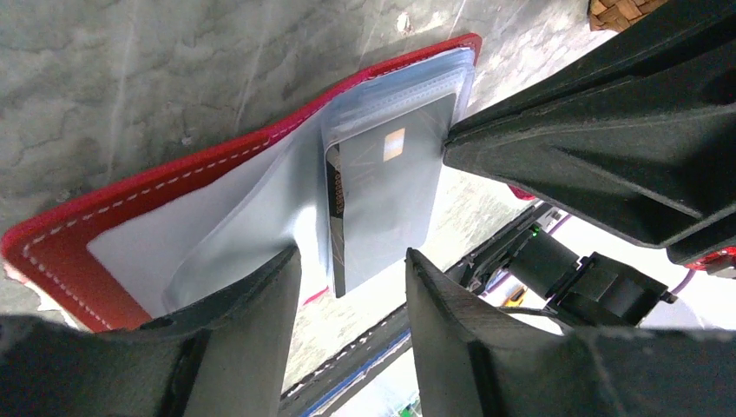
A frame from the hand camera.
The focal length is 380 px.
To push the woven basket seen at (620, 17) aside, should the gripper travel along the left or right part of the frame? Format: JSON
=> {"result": "right"}
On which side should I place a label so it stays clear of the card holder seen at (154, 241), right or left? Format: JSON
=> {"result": "right"}
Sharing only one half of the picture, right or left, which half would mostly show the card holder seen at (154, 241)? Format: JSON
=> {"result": "left"}
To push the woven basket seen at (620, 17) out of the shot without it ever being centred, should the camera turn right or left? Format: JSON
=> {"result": "left"}
